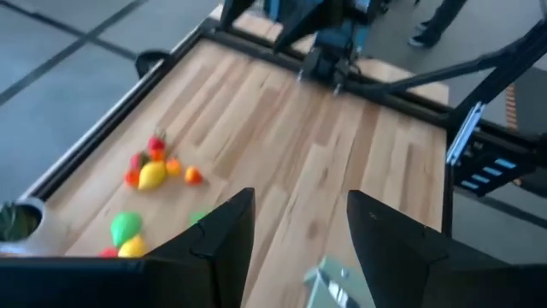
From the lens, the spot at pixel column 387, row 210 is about 83 mm away.
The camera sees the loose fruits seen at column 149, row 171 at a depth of 518 mm.
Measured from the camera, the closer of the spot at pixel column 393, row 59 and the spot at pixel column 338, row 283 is the spot at pixel column 338, row 283.
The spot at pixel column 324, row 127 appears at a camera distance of 678 mm.
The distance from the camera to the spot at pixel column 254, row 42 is 800 mm.
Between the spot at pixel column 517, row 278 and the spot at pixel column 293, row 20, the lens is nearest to the spot at pixel column 517, row 278.
